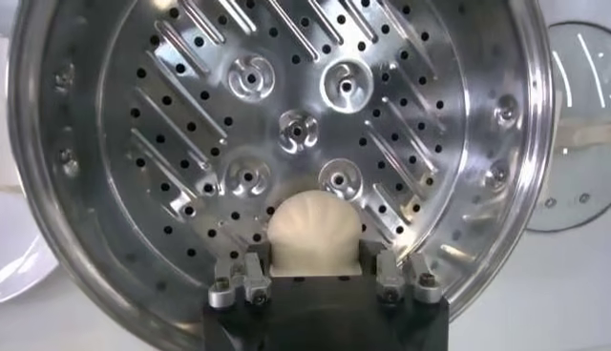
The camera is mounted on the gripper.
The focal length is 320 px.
1. How far is pixel <536, 215> from pixel <273, 205>, in centimeters?
Straight line: 41.3cm.
2. Please report the distance between the lens and pixel <536, 215>. [centimeters]
Roughly 45.2cm.
3. Would pixel <273, 205> be more than 60cm from the camera in this shot? (Y/N)
N
